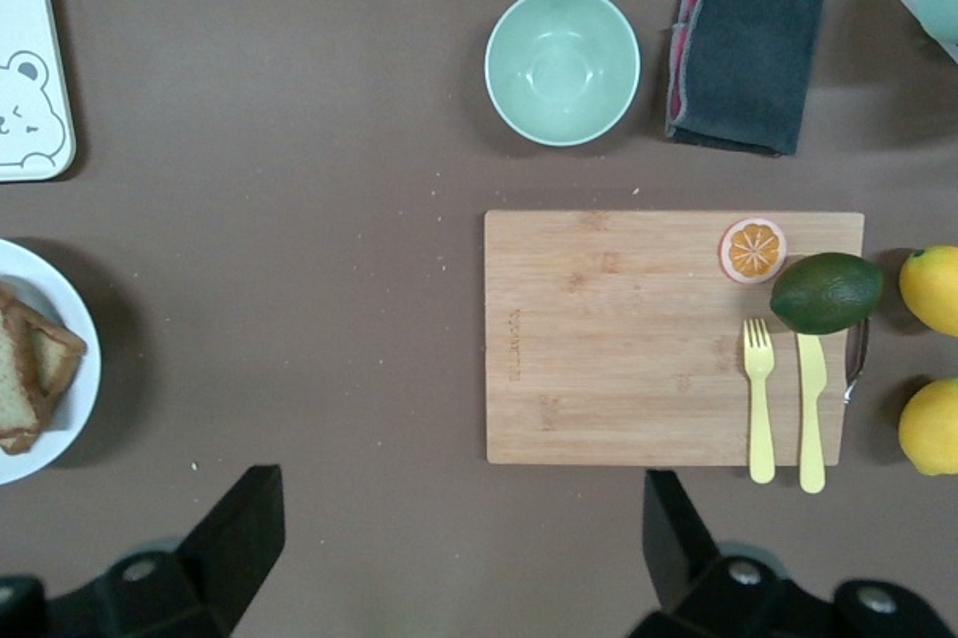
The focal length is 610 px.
The horizontal offset in the image from the tool tip to the mint-green bowl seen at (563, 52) is 5.9 centimeters to the right.
In the left-right direction, the orange slice is displaced from the claw by 22.4 centimeters to the right.
The fingertips would draw level with the yellow plastic fork after a forward move of 36.5 centimeters.
Moving straight along its axis, the tool tip reaches the level of the orange slice after 36.6 centimeters.
From the lens, the cutting board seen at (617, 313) is about 54.5 centimeters away.
Looking down the gripper's axis, the fingertips are behind the mint-green bowl by 36.6 centimeters.
For the fingers to point right at the mint-green bowl, the wrist-cam view says move up.
